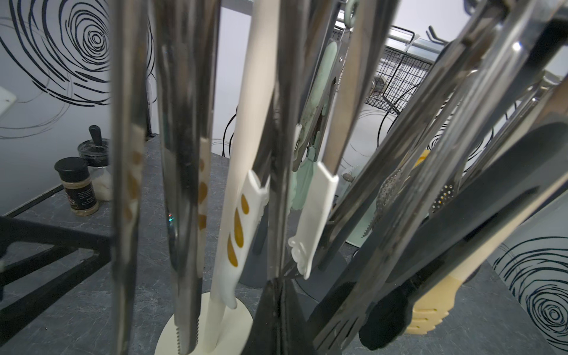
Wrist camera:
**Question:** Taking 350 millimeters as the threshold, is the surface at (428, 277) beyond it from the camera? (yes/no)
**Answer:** no

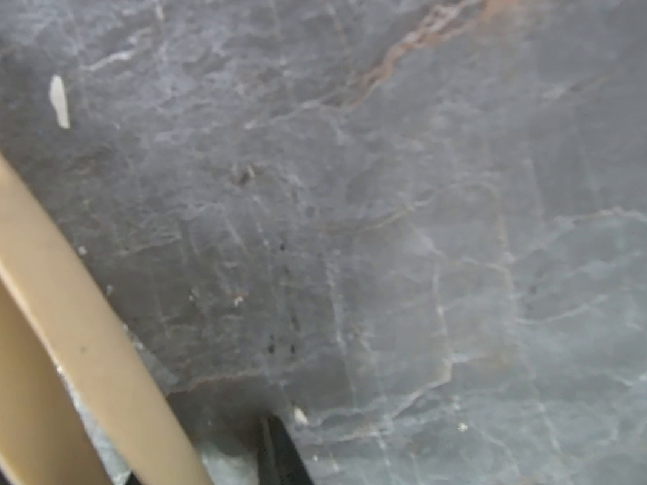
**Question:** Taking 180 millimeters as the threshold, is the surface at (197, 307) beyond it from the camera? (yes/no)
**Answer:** no

